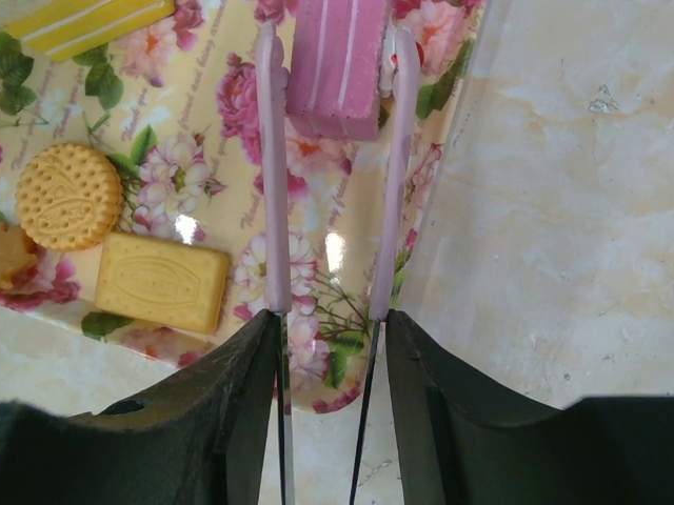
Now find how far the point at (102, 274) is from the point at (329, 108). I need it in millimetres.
120 millimetres
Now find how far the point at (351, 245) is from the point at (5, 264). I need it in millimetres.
148 millimetres
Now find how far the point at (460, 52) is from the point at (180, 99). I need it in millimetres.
122 millimetres
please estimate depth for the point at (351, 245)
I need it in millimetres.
191 millimetres
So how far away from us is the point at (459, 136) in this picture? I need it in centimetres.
19.0 centimetres
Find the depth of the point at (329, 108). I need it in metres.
0.167 metres
